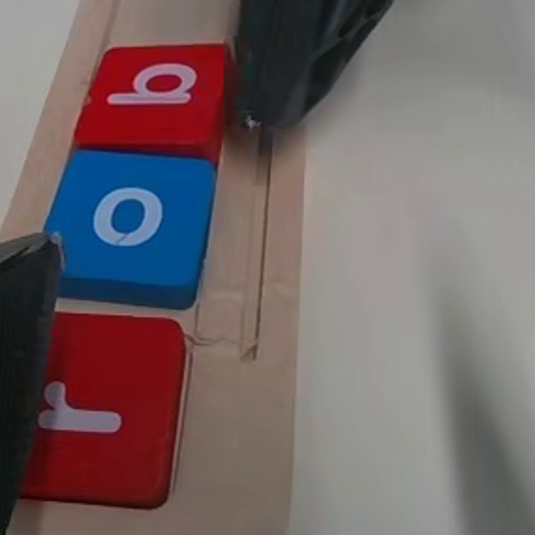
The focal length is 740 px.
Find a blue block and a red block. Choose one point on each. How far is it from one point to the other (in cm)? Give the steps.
Blue block: at (130, 214), depth ~ 14.3 cm
Red block: at (117, 368), depth ~ 12.4 cm
Difference in the image plane ~ 2.5 cm
Depth difference = 14.3 - 12.4 = 1.9 cm
Total distance = sqrt(difference in the image plane**2 + depth difference**2) = sqrt(2.5**2 + 1.9**2) = 3.1 cm
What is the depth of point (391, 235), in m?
0.155
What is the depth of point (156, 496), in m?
0.114
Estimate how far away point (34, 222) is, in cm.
15.1
